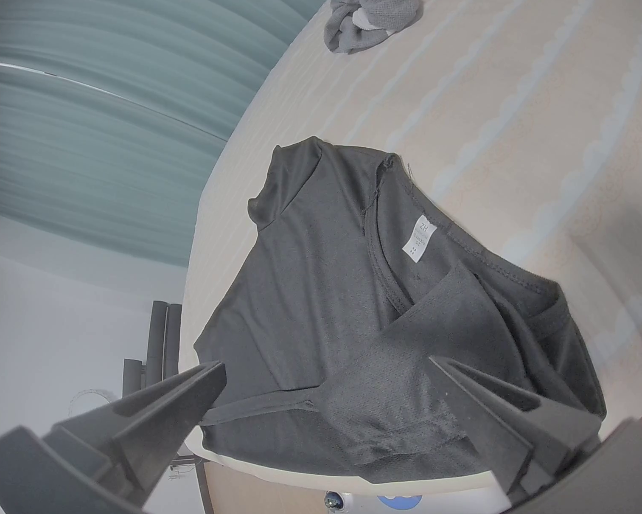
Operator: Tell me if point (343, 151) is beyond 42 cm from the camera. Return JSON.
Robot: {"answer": false}
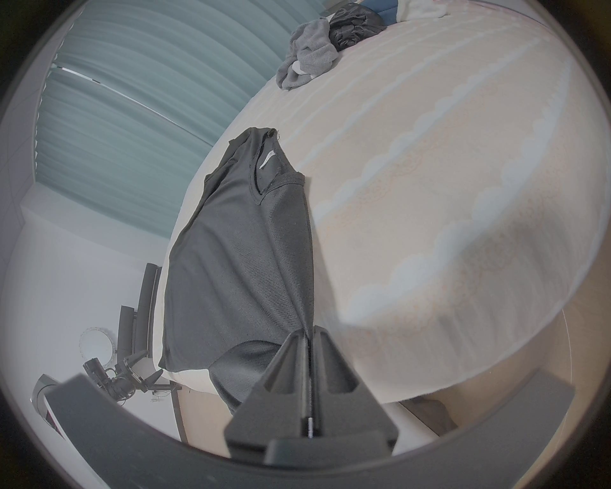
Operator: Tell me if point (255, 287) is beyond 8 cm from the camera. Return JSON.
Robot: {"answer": true}
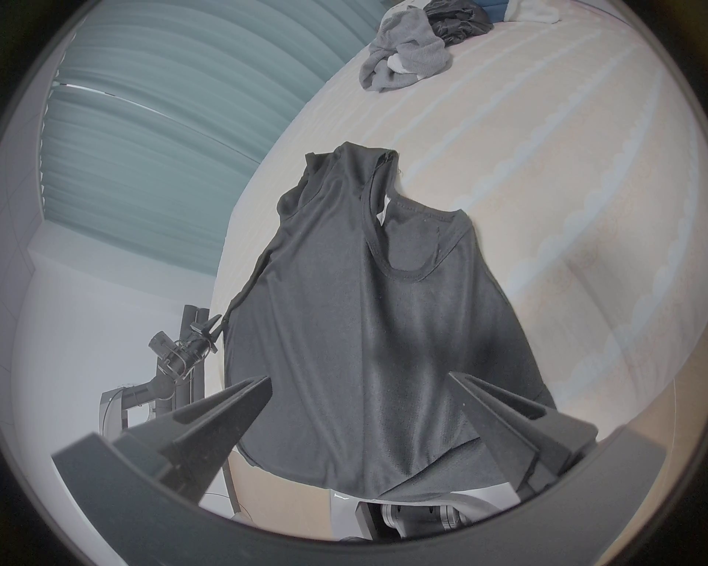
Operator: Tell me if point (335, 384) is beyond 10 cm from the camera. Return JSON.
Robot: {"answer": true}
